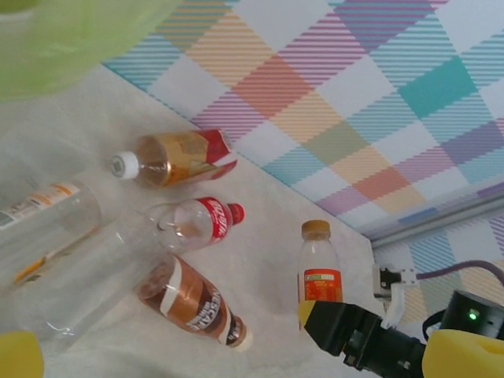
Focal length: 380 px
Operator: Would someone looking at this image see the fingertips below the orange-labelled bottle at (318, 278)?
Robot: yes
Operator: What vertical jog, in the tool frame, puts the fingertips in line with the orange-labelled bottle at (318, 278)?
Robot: down: 0.225 m
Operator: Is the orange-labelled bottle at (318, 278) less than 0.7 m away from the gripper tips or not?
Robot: yes
